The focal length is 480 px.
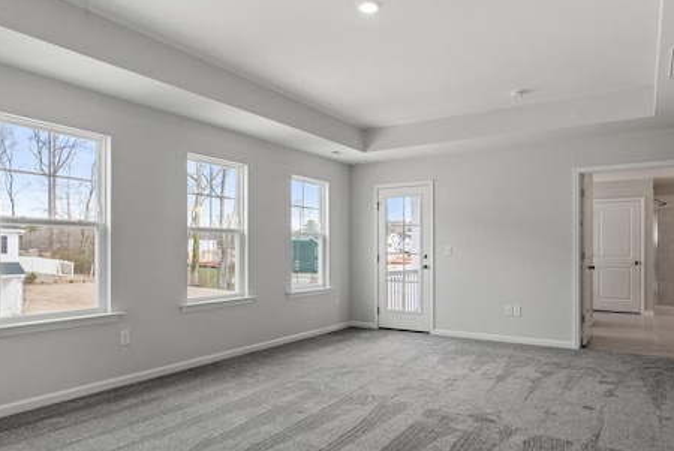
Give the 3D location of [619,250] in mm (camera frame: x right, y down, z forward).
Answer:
(5076, 455, 8208)

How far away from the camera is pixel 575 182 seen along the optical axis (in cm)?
532

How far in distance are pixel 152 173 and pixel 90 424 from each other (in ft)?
7.06

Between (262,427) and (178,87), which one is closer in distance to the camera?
(262,427)

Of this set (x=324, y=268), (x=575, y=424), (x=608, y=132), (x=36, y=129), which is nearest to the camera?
(x=575, y=424)

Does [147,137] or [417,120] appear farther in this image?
[417,120]

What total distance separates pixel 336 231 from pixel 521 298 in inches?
104

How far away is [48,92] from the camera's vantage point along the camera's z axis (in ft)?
12.4

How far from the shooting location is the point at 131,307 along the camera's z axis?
4229 millimetres

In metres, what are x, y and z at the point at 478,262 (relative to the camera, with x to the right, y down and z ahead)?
(1.80, 0.48, 5.93)

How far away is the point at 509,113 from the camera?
5.19m

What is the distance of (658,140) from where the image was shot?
4.88 meters

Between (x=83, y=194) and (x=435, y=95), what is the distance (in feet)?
10.8

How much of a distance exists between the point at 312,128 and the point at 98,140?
2089mm

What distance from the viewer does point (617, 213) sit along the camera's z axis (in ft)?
27.1

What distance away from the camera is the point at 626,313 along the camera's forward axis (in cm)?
799

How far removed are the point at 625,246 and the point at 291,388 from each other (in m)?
7.03

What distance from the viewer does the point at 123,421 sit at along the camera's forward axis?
325cm

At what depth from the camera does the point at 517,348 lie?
207 inches

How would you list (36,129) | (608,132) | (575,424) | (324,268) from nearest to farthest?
1. (575,424)
2. (36,129)
3. (608,132)
4. (324,268)

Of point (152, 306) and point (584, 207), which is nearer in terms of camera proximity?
point (152, 306)

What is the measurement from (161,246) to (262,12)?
226 cm

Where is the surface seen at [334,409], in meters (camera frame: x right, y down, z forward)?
(-0.01, 1.31, 3.36)
